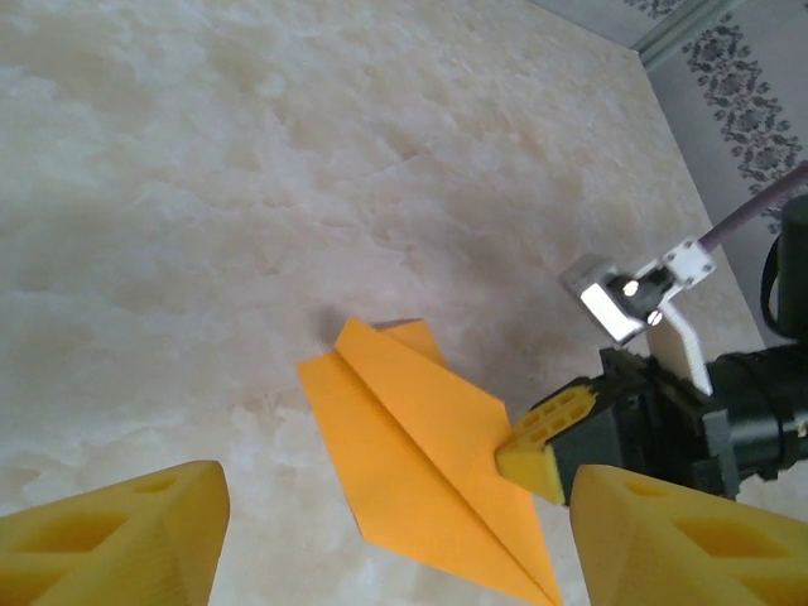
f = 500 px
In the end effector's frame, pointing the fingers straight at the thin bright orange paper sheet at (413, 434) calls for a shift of 8 mm to the right and 111 mm down.
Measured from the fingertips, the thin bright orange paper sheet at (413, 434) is 183 mm away.
